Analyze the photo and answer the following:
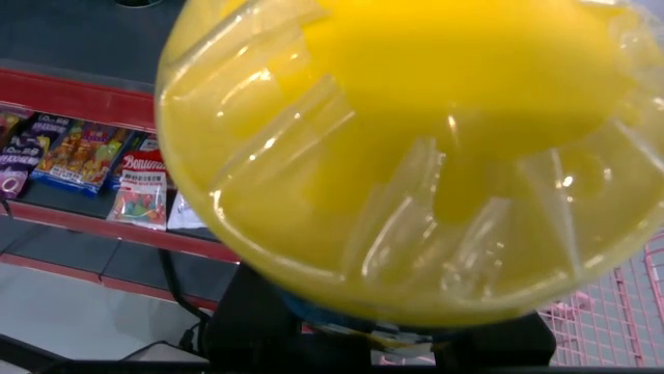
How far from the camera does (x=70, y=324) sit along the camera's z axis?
1.078 meters

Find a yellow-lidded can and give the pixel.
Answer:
(414, 145)

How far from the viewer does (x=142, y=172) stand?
2.346 ft

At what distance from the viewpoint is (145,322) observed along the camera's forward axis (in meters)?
1.078

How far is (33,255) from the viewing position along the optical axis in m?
1.071

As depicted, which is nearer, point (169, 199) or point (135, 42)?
point (135, 42)

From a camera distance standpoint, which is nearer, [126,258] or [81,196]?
[81,196]

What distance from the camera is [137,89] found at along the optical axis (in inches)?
12.80

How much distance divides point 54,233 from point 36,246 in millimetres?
59

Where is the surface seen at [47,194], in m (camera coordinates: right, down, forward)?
(-0.604, 0.014, 0.725)

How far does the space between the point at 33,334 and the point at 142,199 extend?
773 mm

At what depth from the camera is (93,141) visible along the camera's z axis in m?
0.762

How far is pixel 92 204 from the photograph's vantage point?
28.20 inches

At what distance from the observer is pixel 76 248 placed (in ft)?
3.540

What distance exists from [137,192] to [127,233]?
0.290 feet

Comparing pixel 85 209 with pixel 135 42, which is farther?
pixel 85 209

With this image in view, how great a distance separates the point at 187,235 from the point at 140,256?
0.501 meters

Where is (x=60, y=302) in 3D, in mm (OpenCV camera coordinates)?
(-874, 368, 1102)
